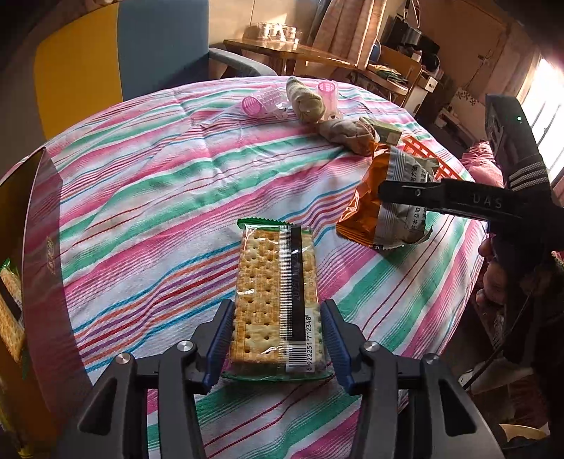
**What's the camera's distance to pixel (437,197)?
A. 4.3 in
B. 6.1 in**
A

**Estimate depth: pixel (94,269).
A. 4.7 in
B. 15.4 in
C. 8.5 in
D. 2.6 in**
A

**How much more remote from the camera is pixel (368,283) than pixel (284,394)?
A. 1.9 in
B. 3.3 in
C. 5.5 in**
A

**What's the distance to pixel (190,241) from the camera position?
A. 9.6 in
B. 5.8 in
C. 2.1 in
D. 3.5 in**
B

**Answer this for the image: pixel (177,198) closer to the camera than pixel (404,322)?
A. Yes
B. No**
B

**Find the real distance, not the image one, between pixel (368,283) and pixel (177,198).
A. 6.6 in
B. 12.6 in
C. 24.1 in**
A

